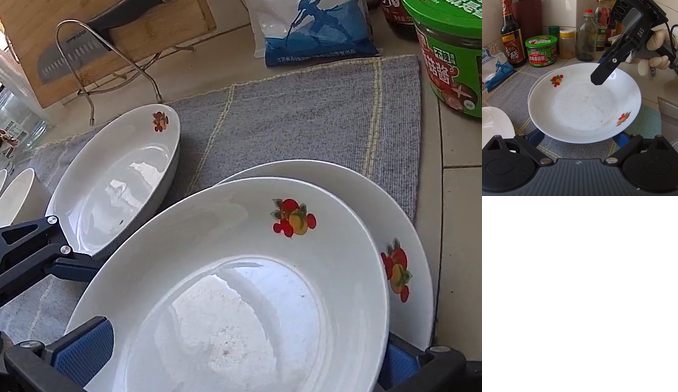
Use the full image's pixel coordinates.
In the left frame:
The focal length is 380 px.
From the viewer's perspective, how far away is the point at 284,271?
170 mm

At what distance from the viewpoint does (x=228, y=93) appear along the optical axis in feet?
1.20

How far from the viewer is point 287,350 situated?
0.15 meters

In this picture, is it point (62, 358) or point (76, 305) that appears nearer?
point (62, 358)

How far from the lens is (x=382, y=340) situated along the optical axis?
10.5 cm

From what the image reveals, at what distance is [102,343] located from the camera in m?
0.12

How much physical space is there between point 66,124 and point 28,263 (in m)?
0.46

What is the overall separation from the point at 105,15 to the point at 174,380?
38.4 centimetres

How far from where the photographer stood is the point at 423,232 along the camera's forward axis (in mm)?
189

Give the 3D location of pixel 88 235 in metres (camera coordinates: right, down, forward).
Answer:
(-0.150, 0.037, 0.353)

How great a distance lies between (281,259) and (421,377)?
104mm

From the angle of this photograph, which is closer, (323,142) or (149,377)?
(149,377)

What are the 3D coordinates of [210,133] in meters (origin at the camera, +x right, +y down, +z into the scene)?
(-0.027, -0.057, 0.344)

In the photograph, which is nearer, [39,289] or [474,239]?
[474,239]

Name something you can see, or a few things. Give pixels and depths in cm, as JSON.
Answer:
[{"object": "lone plate", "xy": [117, 181], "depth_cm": 37.5}, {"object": "top plate", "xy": [249, 304], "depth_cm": 17.2}, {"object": "grey mat", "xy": [301, 125], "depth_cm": 28.6}]

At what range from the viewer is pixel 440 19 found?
0.17 m

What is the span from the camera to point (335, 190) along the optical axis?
0.599 ft

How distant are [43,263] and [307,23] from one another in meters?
0.27
